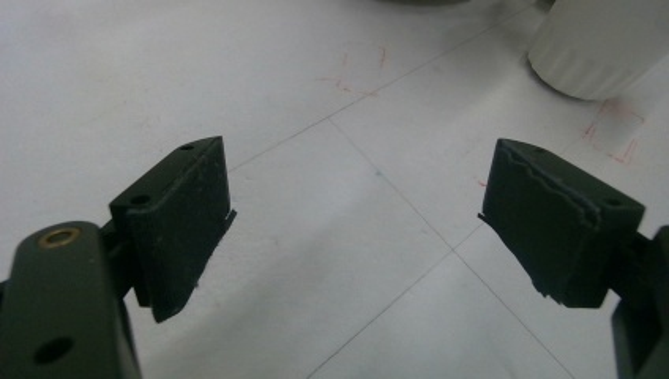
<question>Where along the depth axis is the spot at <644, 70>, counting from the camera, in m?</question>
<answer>Looks like 0.180 meters.</answer>
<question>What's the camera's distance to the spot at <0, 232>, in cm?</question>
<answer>Maybe 13.8 centimeters.</answer>
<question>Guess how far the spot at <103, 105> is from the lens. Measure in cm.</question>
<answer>Depth: 17.4 centimeters.</answer>
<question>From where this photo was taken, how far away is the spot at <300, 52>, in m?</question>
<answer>I'd say 0.207 meters.</answer>
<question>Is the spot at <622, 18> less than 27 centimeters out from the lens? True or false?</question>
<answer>True</answer>
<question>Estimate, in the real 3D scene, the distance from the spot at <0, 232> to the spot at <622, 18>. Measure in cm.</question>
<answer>Estimated: 28.9 centimeters.</answer>
